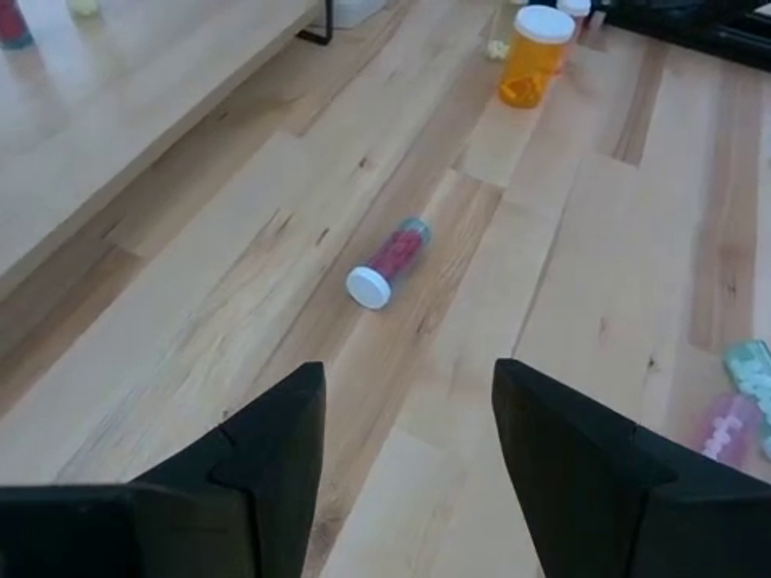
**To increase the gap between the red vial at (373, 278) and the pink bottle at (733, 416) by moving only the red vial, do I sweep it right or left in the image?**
left

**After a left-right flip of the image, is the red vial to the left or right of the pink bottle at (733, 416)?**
right

